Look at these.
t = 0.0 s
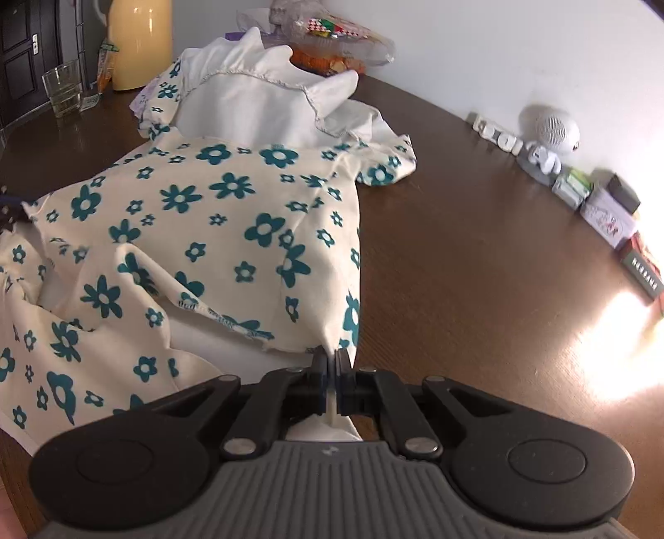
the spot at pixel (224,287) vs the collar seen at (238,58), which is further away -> the collar seen at (238,58)
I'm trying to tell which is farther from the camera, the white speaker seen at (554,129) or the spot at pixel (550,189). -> the spot at pixel (550,189)
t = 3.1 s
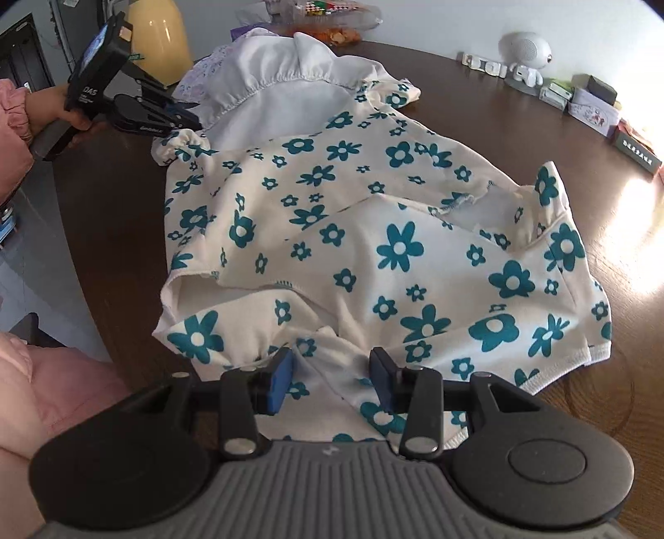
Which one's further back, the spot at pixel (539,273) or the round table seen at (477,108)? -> the round table seen at (477,108)
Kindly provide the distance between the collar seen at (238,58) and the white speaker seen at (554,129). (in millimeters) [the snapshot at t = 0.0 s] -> 478 mm
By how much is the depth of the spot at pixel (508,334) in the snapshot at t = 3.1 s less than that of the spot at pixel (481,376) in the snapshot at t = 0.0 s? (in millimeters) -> 42 mm
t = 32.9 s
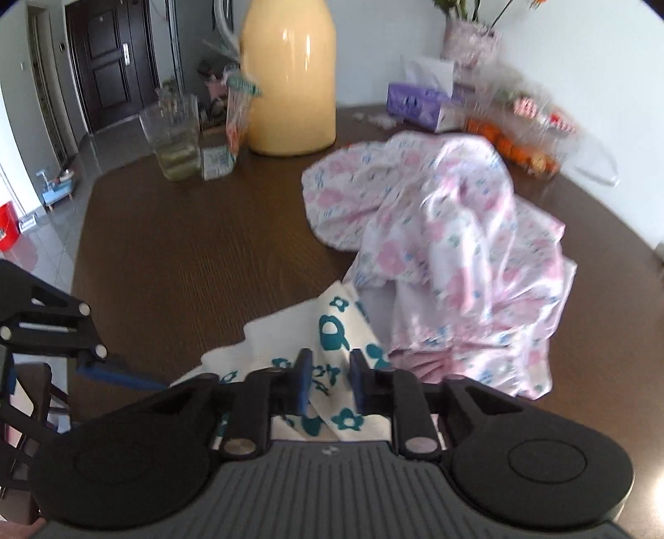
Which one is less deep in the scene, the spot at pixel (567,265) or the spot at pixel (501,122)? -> the spot at pixel (567,265)
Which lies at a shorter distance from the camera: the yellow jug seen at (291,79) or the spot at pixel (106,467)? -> the spot at pixel (106,467)
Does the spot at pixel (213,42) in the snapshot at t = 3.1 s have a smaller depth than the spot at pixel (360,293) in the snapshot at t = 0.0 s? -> no
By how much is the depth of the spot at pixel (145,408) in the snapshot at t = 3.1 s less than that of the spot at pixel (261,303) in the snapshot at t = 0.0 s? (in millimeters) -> 91 mm
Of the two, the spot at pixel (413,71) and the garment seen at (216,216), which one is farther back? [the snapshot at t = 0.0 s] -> the spot at pixel (413,71)
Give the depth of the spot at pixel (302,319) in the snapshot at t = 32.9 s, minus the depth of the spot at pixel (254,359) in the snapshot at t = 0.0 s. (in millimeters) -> 74 mm
